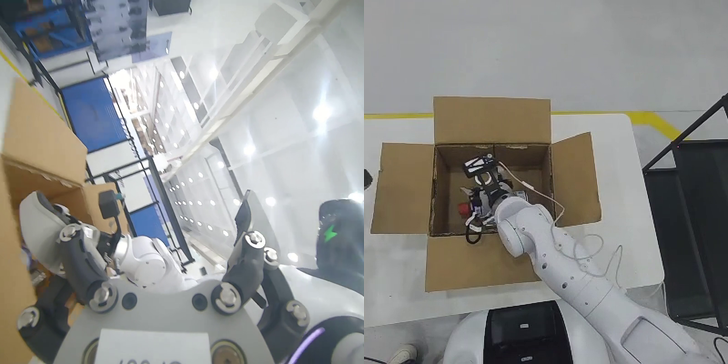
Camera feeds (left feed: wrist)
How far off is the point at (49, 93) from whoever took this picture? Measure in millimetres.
2440 millimetres
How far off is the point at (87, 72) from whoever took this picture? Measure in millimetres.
2895 millimetres
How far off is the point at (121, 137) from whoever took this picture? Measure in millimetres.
3121 millimetres
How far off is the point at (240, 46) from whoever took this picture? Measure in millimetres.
3999 millimetres
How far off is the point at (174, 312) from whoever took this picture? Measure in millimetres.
56 millimetres
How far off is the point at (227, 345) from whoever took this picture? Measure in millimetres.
50 millimetres
